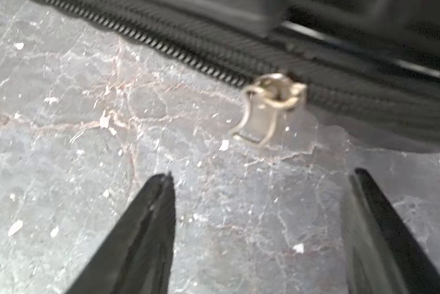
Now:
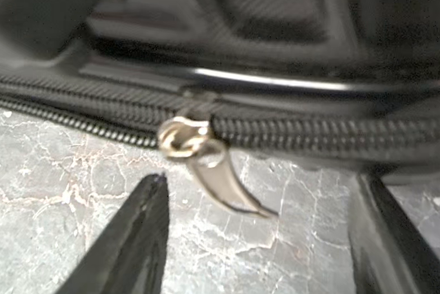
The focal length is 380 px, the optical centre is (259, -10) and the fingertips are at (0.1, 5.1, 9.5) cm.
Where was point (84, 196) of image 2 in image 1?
[124, 120]
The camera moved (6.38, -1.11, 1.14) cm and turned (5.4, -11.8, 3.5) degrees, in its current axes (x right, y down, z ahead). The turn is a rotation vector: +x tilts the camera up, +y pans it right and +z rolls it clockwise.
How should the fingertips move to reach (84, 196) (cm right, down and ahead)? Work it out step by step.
Match in image 1: (124, 120)
Lens distortion: small
Corrected for the turn = (124, 120) rotated by (-5.4, 11.8, -3.5) degrees = (213, 160)
Disparity in x = 213 - 84 = 129 px
Pixels from centre = 213 - 259 = -46 px
Depth = (focal length × move right - pixels from centre × move ahead) / disparity = (380 × 6.38 - (-46) × 1.14) / 129 = (2424.4 - (-52.44)) / 129 = 2476.84 / 129 = 19.2 cm
Right of the camera ≈ -8.8 cm
Down from the camera ≈ 9.8 cm
From the fingertips = (right, down, depth) - fingertips = (-8.8, 9.8, 19.2) - (0.1, 5.1, 9.5) = (-8.9, 4.7, 9.7) cm
Between the fingers? no
